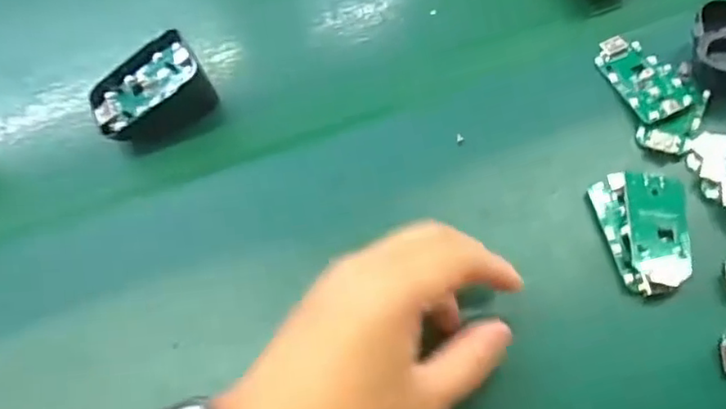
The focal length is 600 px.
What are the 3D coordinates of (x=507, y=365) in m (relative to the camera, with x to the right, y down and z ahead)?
(0.086, 0.096, 0.355)

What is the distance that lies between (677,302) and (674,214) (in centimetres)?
5.3

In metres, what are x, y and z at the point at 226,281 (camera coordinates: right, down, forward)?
(-0.154, 0.087, 0.697)

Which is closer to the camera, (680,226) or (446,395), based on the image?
(446,395)

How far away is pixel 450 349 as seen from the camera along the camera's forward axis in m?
0.240

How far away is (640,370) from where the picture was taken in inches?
12.69

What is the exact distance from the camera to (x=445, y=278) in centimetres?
23.3

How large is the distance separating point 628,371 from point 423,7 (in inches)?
22.73

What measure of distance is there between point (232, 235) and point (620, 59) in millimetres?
476

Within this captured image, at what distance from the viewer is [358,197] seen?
74.1 centimetres

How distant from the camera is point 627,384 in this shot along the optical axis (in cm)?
32.5

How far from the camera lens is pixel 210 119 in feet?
1.292

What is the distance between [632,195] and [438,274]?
0.137m

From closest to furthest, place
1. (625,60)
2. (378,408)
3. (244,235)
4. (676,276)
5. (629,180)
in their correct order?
(378,408) → (676,276) → (629,180) → (625,60) → (244,235)

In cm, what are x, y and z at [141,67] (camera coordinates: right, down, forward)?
(-13.1, -8.2, 36.6)

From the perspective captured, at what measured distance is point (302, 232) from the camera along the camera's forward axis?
736 mm

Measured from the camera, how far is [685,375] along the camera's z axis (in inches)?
12.14

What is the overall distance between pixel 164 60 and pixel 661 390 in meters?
0.336

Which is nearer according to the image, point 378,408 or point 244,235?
point 378,408

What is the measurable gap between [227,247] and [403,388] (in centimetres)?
49.5

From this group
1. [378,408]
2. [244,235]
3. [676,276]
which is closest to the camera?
[378,408]

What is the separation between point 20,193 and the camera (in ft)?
1.681

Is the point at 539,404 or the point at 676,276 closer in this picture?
the point at 676,276
